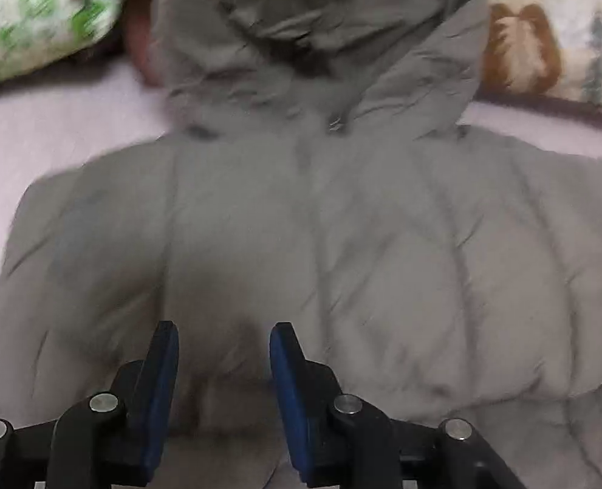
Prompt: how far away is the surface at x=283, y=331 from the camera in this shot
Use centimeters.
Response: 11.7

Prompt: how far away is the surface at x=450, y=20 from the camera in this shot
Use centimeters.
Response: 26.9

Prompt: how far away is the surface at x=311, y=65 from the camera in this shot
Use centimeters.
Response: 31.9

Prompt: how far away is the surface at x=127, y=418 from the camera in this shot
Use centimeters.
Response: 7.0

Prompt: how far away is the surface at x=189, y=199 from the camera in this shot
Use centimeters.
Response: 19.4

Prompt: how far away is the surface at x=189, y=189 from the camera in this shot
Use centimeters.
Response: 19.8

